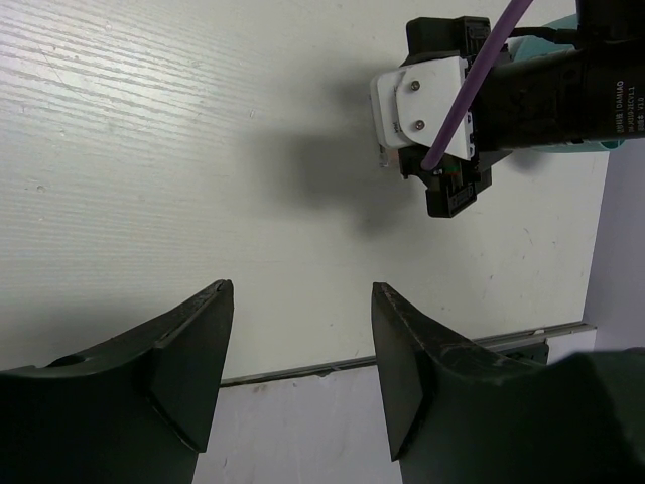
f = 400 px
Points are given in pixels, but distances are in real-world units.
Query: Distance from the spot at pixel x=422, y=468 to the spot at pixel x=270, y=445? Roughly is fine.
Result: ~11 inches
Query: the spot at pixel x=264, y=439 vs the spot at pixel x=422, y=468, which is further away
Result: The spot at pixel x=264, y=439
Query: Check if the spot at pixel x=199, y=345 is closer to camera than the spot at pixel x=270, y=445.
Result: Yes
Query: Depth estimate for the spot at pixel x=373, y=142, please. Roughly is fine.
Result: ~14 inches
